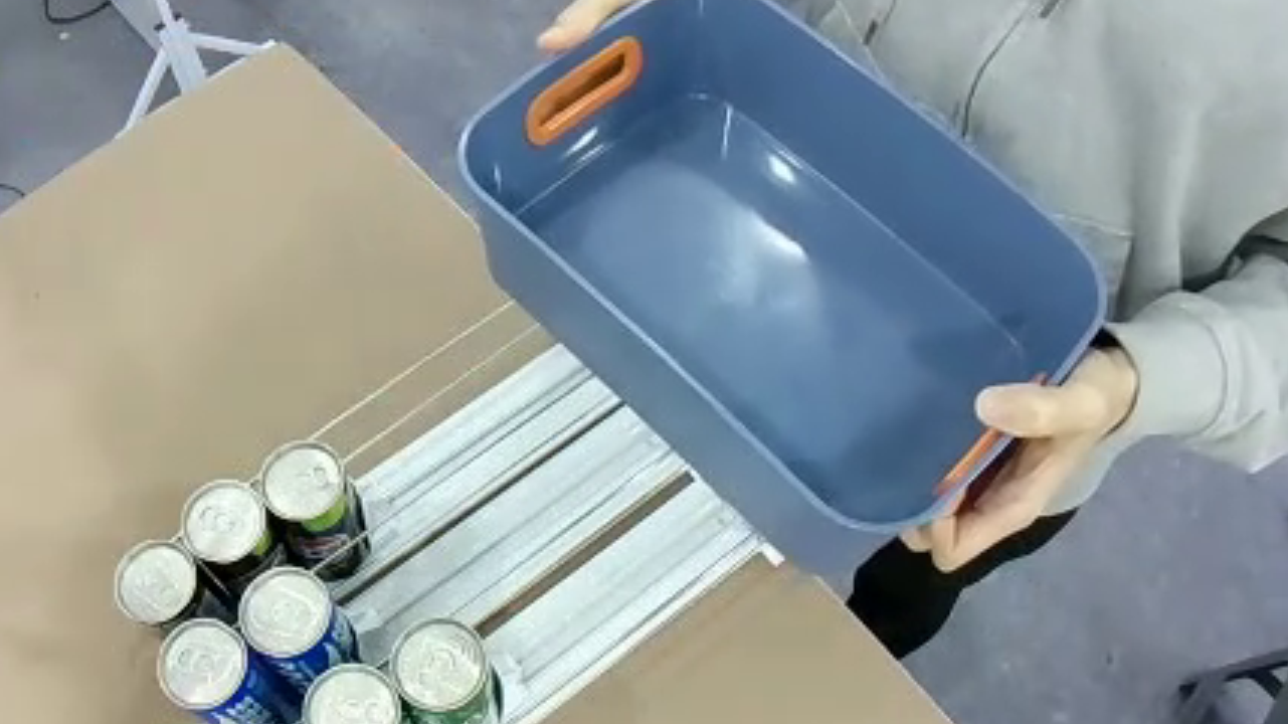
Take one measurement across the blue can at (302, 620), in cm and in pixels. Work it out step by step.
True size ≈ 5.0 cm
Endpoints: (258, 652), (332, 600)
Size in the image = √((332 - 258)² + (652 - 600)²) = 90 px
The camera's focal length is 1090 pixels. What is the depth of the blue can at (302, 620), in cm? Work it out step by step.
Depth = focal length · true size / size in the image = 1090 · 5.0 / 90 = 60.6 cm
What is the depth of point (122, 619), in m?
0.737
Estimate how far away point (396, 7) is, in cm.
219.3
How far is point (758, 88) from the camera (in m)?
0.587
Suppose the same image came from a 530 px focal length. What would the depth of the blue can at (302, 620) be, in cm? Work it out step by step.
Depth = focal length · true size / size in the image = 530 · 5.0 / 90 = 29.4 cm
